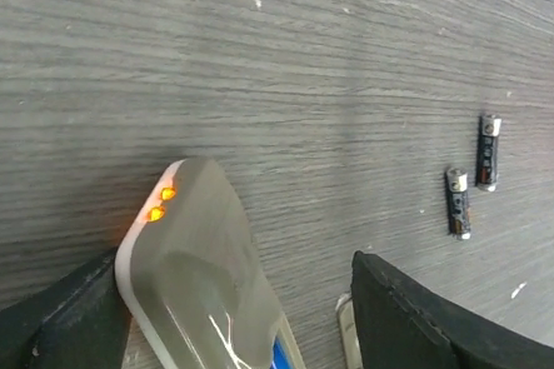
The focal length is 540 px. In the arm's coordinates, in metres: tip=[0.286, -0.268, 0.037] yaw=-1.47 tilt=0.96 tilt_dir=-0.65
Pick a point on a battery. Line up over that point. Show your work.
Battery: pixel (487, 121)
Spot straight below the gripper: (238, 265)
Offset right in the picture ≈ 0.200 m
Offset up in the picture ≈ 0.026 m
Picture right, in the arm's axes = (cos(yaw), sin(yaw)) = (cos(-1.47), sin(-1.47)) = (0.101, -0.995)
Picture up, in the arm's axes = (-sin(yaw), cos(yaw)) = (0.995, 0.101)
Move = offset right × picture right + offset up × picture up = 0.200 × (0.101, -0.995) + 0.026 × (0.995, 0.101) = (0.046, -0.196) m
Goal = tip + move = (0.286, -0.268) + (0.046, -0.196) = (0.332, -0.464) m
Distance to move = √(0.046² + (-0.196)²) = 0.201 m
Lined up before the move (within 0.02 m)? 0.201 ≥ 0.02, so no
